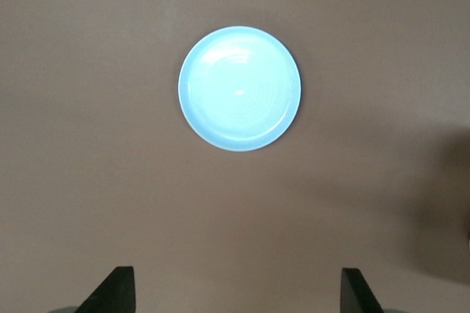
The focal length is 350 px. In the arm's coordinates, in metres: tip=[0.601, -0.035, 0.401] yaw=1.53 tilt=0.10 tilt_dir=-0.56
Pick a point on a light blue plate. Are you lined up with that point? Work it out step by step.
Light blue plate: pixel (239, 83)
Where the gripper would land: (266, 149)
Offset right in the image: about -0.038 m
Offset up in the image: about 0.105 m
Image right, in the arm's axes = (cos(yaw), sin(yaw)) = (cos(1.53), sin(1.53)) = (0.041, 0.999)
Image up, in the arm's axes = (-sin(yaw), cos(yaw)) = (-0.999, 0.041)
Move = offset right * image right + offset up * image up = -0.038 * (0.041, 0.999) + 0.105 * (-0.999, 0.041) = (-0.106, -0.034) m
Target = tip + move = (0.601, -0.035) + (-0.106, -0.034) = (0.495, -0.069) m
Distance to move = sqrt((-0.106)^2 + (-0.034)^2) = 0.111 m
Lined up (within 0.02 m)? 0.111 >= 0.02, so no
